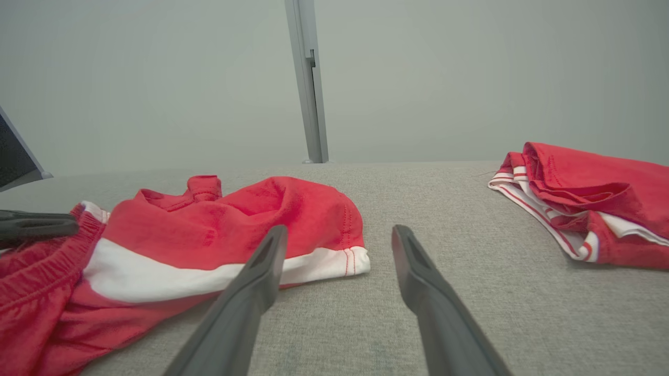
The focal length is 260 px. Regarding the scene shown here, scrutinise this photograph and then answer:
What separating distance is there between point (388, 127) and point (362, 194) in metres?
0.41

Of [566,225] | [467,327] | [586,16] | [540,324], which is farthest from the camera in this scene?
[586,16]

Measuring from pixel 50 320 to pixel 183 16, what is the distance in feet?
2.30

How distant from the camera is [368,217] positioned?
24.5 centimetres

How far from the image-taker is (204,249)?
16.4cm

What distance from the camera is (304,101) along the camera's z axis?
653 millimetres

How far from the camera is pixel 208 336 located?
0.06 m

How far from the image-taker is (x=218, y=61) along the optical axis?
0.62 m

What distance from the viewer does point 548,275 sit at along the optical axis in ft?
0.57

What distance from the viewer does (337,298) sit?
0.17 meters

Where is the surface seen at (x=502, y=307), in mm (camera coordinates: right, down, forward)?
(104, 61, 157)

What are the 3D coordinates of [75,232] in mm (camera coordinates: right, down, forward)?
(-171, 15, 165)

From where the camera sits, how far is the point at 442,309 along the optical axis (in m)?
0.07

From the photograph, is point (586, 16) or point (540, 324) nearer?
point (540, 324)

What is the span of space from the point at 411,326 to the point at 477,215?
0.14 metres

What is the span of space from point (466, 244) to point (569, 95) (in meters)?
0.59

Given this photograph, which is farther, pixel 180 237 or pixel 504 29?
pixel 504 29
